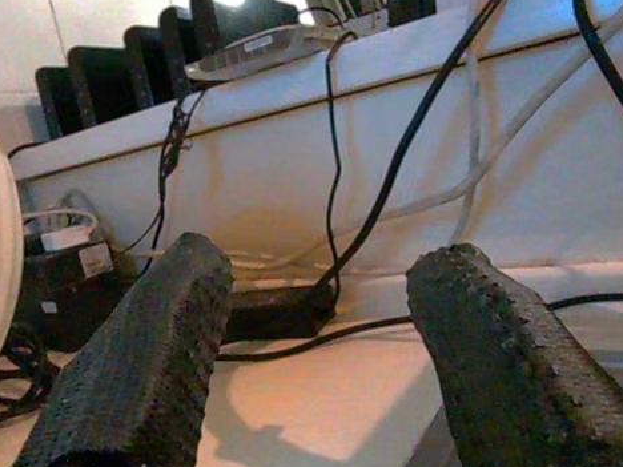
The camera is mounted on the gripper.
Looking through the camera, the point at x=276, y=270 is about 52.2 centimetres away.
The distance between the lens and the point at x=491, y=354 is 7.5 centimetres.
The point at x=607, y=463 and the point at x=276, y=270 are 46.9 centimetres apart.
In this image, the depth of the point at x=607, y=463 is roughly 5.8 centimetres.
Taking depth into account, the point at x=430, y=272 and the point at x=45, y=194 are 74.8 centimetres apart.
The point at x=45, y=194 lies at roughly 73.2 centimetres from the camera.
Comparing the point at x=124, y=455 with the point at x=119, y=272, the object at greater depth is the point at x=119, y=272.
Seen from the camera, the point at x=430, y=272 lies at a depth of 10.3 centimetres.
